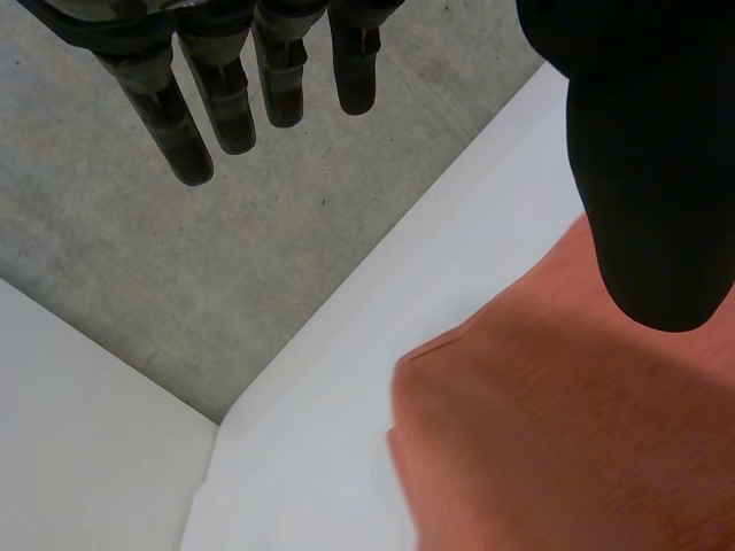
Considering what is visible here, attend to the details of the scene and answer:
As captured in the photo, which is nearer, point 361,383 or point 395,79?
point 361,383

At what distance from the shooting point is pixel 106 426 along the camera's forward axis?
514mm

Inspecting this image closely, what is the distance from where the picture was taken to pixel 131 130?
1.897 feet

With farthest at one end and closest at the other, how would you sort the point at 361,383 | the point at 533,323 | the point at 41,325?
the point at 41,325 → the point at 361,383 → the point at 533,323

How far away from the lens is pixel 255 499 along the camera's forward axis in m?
0.386

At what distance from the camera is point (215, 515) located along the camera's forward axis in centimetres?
42.9

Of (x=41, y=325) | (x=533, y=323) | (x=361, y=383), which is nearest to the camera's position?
(x=533, y=323)

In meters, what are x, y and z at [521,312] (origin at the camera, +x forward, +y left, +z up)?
(0.271, -0.092, -0.020)

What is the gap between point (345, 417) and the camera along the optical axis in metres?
0.362

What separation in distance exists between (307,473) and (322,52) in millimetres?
517

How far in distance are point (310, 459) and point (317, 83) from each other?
0.477 metres

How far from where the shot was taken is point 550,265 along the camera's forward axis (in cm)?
28.1

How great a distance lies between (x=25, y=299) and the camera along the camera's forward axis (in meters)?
0.585

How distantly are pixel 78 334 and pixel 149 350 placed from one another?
0.092 meters

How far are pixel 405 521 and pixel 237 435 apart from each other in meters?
0.381

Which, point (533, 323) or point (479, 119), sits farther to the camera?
point (479, 119)

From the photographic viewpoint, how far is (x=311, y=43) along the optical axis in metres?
0.591

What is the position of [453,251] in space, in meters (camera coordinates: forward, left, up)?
(0.422, -0.079, 0.026)

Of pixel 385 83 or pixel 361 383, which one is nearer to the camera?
pixel 361 383

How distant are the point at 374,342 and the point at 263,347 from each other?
0.308 metres

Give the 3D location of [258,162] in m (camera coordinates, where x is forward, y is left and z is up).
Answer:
(0.615, 0.150, 0.160)

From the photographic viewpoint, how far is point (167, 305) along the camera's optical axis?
2.093 ft

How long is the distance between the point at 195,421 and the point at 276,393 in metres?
0.173
